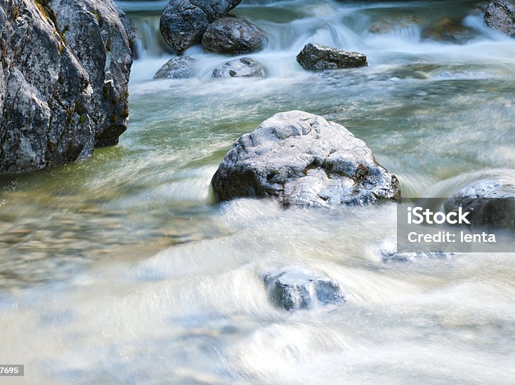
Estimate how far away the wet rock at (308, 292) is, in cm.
272.3
